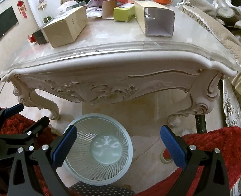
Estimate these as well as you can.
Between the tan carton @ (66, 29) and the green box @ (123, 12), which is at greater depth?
green box
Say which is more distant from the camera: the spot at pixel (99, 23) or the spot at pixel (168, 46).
spot at pixel (99, 23)
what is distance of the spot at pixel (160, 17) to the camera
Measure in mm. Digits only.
98
